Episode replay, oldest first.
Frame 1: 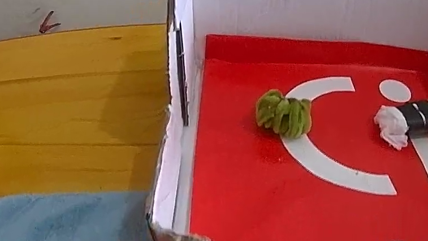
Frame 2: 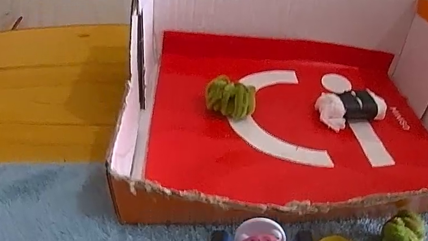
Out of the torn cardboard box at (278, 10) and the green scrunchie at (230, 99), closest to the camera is the green scrunchie.
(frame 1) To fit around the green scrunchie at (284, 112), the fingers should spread 2.8 centimeters.
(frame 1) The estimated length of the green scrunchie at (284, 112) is 4.1 centimeters.
